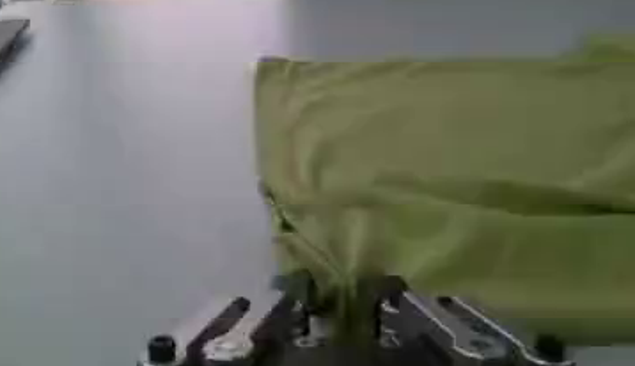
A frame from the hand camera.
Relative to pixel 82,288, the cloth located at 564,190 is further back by 5 centimeters.
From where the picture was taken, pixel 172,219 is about 31 centimeters away.
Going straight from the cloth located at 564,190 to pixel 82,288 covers 24 centimeters.
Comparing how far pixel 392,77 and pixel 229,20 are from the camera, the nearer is pixel 392,77.
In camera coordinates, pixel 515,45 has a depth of 52 centimeters.
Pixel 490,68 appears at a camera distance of 47 centimeters.
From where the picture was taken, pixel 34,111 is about 42 centimeters away.
